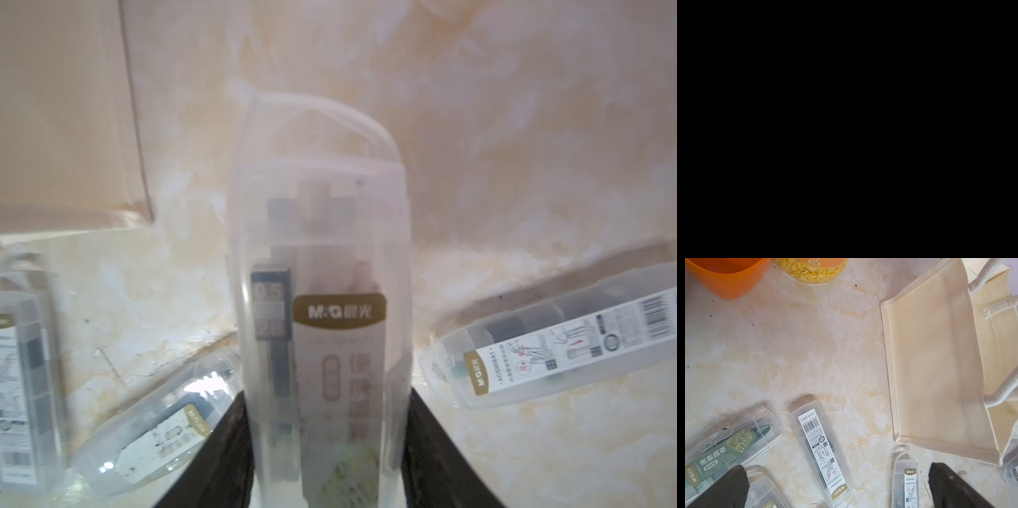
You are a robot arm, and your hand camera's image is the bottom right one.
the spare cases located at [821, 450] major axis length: 14 centimetres
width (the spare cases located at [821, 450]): 4 centimetres
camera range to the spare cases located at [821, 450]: 26 centimetres
